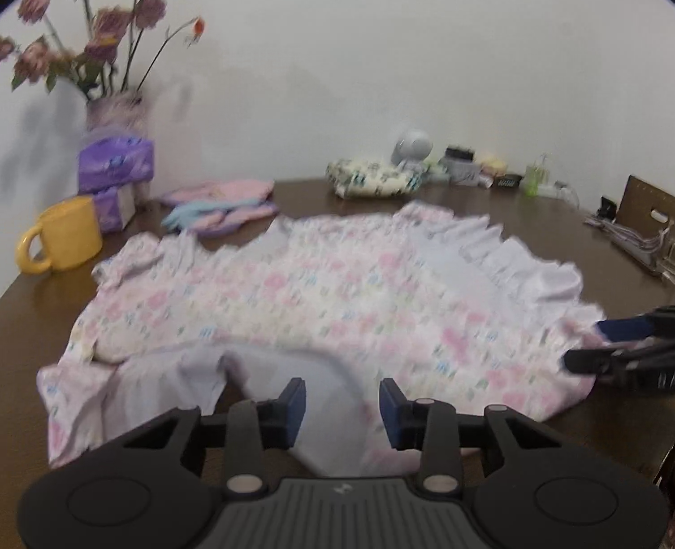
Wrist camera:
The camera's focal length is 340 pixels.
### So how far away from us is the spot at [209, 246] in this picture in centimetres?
39.7 cm

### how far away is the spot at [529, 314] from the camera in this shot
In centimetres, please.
27.8 cm

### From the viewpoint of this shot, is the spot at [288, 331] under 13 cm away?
no

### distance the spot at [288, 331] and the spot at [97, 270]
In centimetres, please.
23.9 cm

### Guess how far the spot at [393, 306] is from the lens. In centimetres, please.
28.6 cm

